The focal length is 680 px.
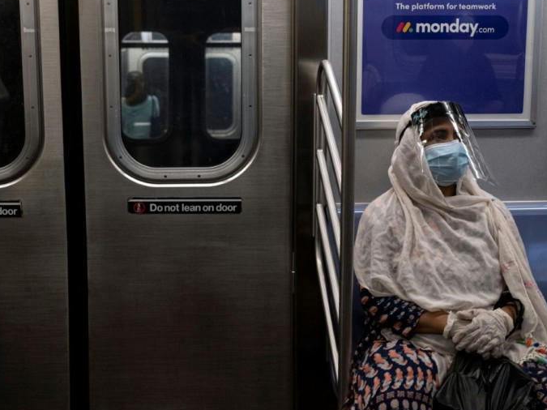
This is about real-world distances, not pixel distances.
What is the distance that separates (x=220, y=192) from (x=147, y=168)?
0.32m

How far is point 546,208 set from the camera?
302 centimetres

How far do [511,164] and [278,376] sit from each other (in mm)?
1391

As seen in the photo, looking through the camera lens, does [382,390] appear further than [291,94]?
No

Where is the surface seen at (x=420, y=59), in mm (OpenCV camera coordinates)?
(637, -632, 2961)

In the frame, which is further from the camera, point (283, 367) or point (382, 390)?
point (283, 367)

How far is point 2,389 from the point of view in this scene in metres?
2.90

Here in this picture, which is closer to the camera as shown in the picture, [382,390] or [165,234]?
[382,390]

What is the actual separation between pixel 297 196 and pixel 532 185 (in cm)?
108

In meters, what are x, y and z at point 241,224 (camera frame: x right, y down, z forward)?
(-0.14, 0.08, 2.87)

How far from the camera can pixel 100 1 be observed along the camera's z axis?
2.76 metres

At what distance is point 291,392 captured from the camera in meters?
2.96

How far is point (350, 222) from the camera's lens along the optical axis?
2103 millimetres

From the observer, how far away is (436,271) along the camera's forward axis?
265 cm

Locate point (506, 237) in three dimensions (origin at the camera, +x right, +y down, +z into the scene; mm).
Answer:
(930, 131, 2726)

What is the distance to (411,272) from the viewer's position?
8.67 ft

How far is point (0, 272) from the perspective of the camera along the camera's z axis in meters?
2.85

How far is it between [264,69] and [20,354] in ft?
5.21

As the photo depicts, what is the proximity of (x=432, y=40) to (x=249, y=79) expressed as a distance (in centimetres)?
82

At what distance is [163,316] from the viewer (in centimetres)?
291

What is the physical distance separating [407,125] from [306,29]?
0.57m
